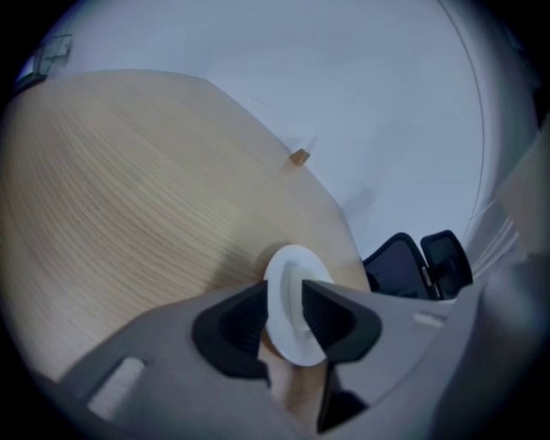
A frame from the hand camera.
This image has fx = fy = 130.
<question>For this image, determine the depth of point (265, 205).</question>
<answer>21.6 cm</answer>
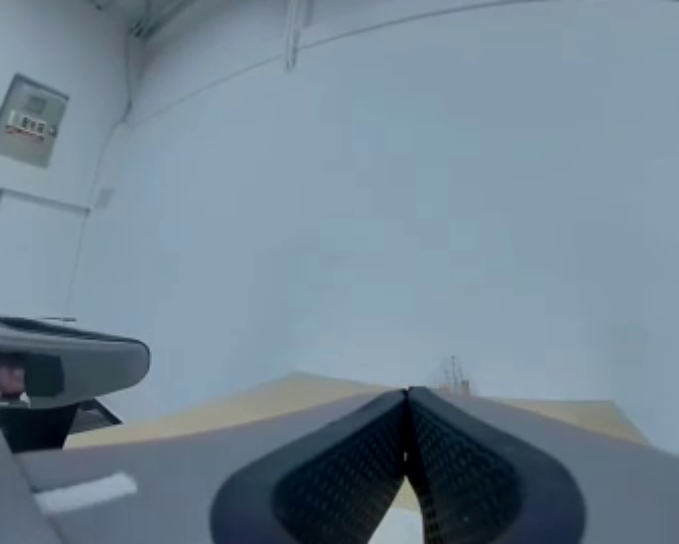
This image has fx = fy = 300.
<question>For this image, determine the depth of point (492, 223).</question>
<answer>81.1 cm</answer>
